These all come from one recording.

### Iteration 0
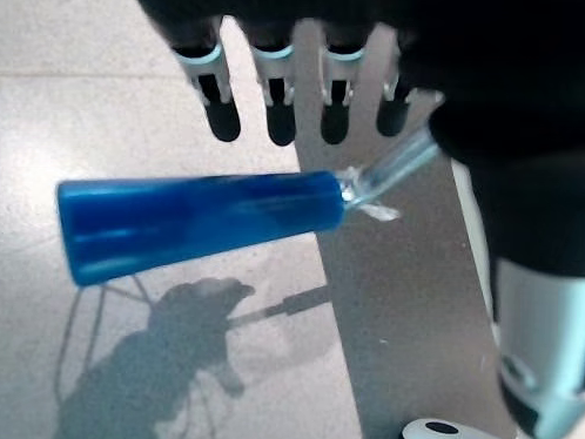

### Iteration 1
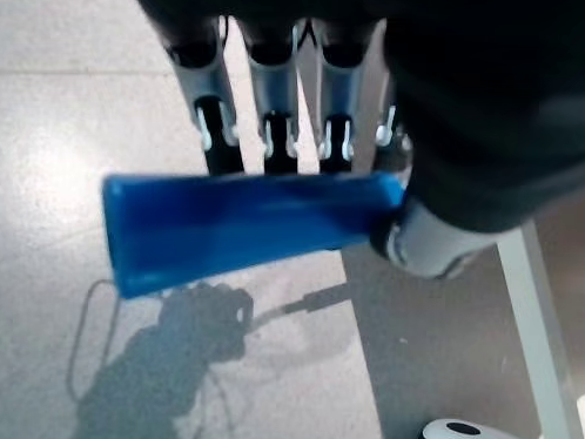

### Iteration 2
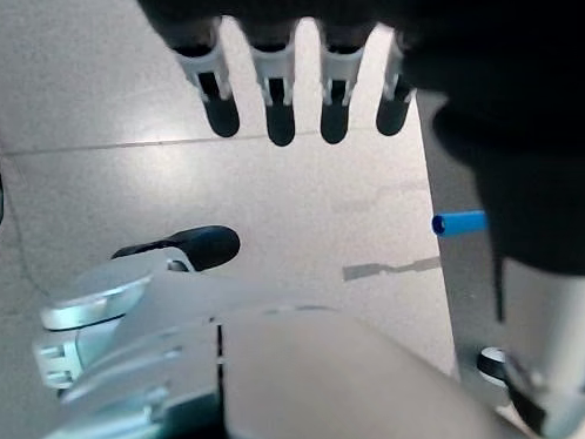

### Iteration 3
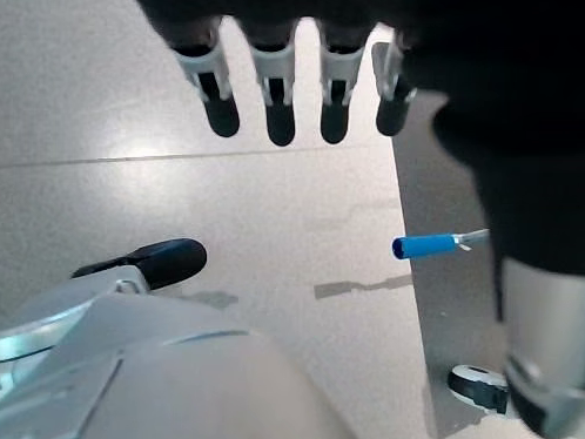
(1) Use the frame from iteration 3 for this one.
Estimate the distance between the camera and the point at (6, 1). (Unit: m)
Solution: 0.594 m
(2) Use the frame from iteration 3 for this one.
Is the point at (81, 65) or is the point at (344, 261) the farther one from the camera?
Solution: the point at (344, 261)
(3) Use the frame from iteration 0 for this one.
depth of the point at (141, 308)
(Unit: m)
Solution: 0.421 m
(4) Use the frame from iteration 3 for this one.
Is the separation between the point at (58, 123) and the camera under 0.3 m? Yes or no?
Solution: no
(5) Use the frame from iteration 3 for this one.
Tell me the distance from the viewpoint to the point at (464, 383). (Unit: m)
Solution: 0.753 m
